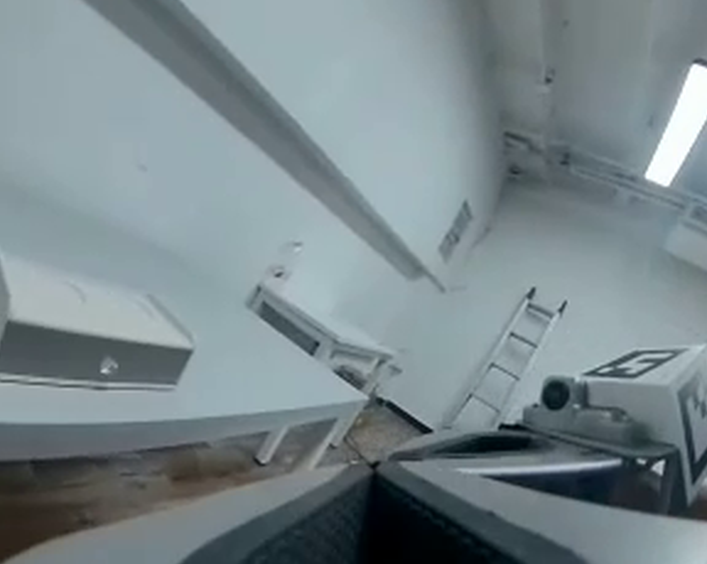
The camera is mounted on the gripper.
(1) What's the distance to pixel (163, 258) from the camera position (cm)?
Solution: It's roughly 120.8 cm from the lens.
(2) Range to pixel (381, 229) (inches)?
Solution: 102.4 in or so.
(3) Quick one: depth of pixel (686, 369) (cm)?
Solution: About 13.8 cm.
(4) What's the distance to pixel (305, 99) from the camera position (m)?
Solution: The depth is 1.461 m.
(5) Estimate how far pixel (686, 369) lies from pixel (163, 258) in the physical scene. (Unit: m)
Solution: I'd say 1.351 m.
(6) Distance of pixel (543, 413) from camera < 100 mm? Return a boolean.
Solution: false
